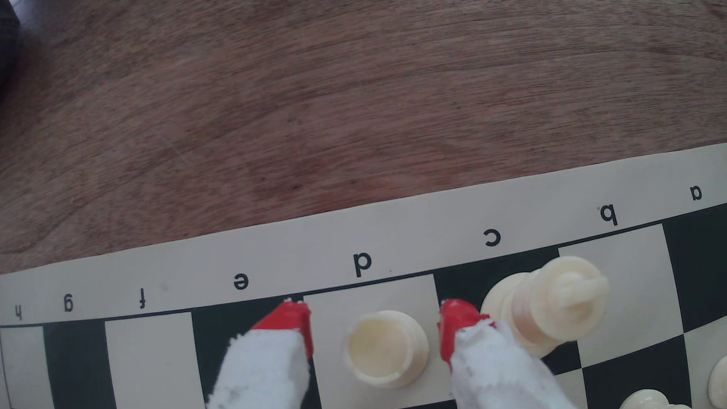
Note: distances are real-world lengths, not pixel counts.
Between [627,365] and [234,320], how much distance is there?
11.9cm

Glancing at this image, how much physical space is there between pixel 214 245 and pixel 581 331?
11.2cm

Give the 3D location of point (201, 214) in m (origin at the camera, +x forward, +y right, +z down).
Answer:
(0.159, -0.053, 0.003)

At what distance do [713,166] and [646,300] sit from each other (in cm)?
5.7

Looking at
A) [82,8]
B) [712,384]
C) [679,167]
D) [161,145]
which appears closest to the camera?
[712,384]

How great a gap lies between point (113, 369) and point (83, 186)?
0.07 metres

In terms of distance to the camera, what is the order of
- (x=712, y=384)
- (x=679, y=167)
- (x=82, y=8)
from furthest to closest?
(x=82, y=8) > (x=679, y=167) > (x=712, y=384)

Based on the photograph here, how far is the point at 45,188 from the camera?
173 mm

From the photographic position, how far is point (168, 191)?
163mm

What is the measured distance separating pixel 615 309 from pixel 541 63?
8.5 centimetres

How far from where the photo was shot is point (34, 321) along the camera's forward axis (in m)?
0.16

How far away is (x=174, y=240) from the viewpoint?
15.7cm

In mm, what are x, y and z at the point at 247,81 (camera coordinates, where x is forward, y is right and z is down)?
(172, -41, -43)

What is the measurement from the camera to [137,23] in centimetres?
19.1

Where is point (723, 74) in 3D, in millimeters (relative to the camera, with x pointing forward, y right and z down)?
(151, 144, -55)

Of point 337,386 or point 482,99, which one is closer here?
point 337,386

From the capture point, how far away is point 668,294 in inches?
5.16

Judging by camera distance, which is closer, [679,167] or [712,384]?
[712,384]

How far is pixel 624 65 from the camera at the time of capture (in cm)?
15.6

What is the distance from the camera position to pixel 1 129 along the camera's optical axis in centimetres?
19.1

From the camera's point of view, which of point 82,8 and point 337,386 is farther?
point 82,8

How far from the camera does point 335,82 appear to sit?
16.7 centimetres

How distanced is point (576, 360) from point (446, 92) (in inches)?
3.68
